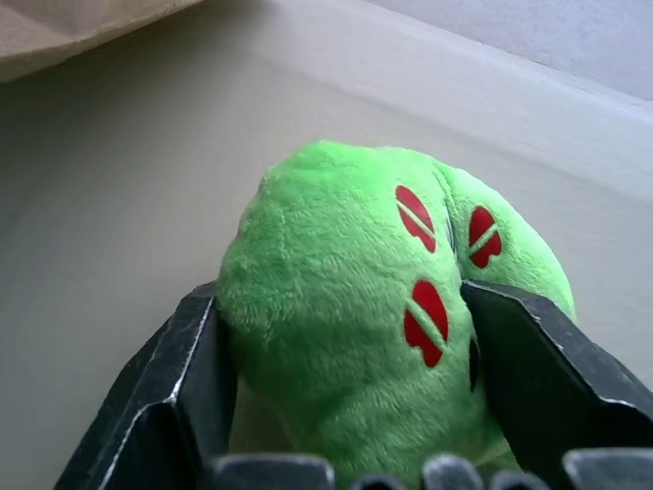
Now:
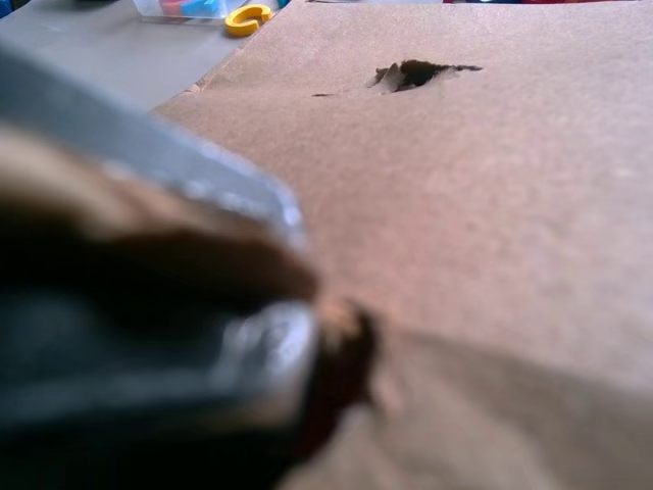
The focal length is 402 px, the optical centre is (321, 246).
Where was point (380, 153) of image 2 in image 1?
out of view
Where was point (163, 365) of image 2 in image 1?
on the gripper
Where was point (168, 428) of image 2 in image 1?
on the gripper
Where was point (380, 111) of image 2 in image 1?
out of view
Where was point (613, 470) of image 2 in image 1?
out of view
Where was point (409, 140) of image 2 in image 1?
out of view
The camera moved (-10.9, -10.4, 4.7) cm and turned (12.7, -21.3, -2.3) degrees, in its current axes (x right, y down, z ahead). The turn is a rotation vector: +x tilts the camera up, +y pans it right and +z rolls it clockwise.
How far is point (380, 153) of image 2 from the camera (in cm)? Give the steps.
Match in image 1: out of view, so can't triangulate
Depth by eye ≈ 9.9 cm
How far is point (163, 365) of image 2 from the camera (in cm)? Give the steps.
Match in image 1: it moves with the camera, so can't triangulate
Depth by eye ≈ 5.8 cm
